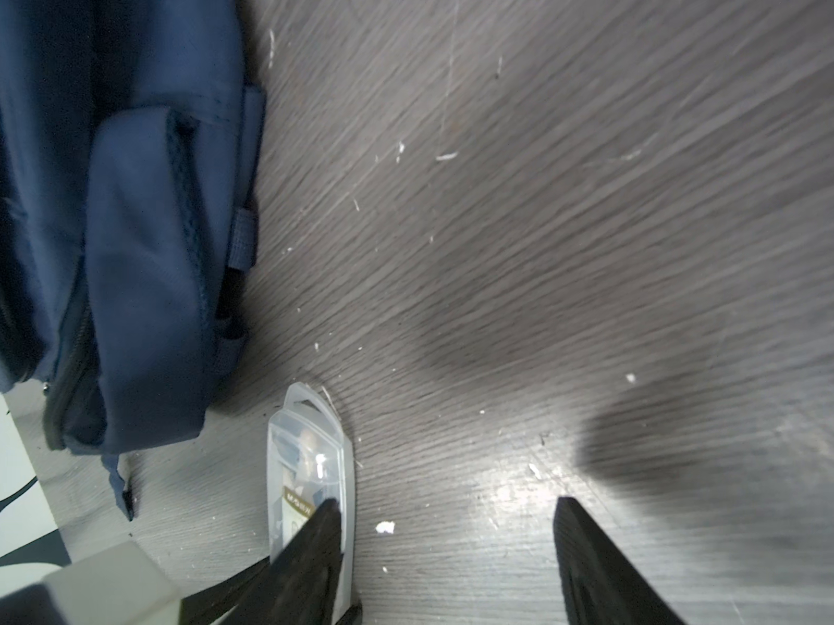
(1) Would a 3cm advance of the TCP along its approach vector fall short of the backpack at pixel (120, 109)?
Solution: Yes.
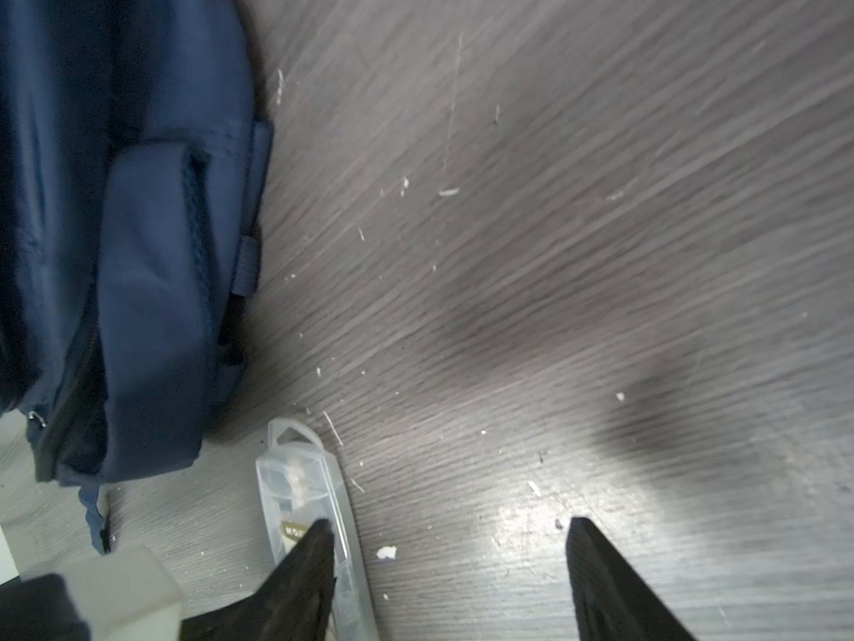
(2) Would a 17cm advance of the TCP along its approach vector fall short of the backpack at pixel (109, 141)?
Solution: No.
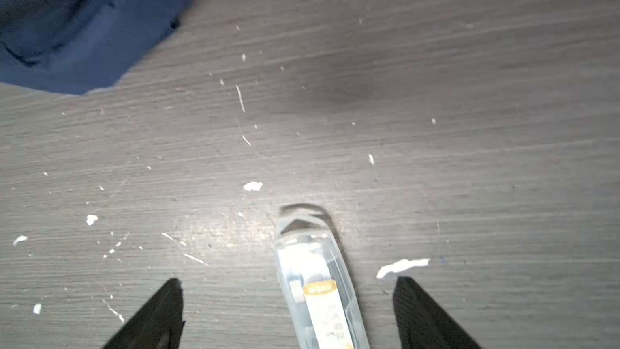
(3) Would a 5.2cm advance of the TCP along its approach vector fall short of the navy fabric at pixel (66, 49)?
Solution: Yes.
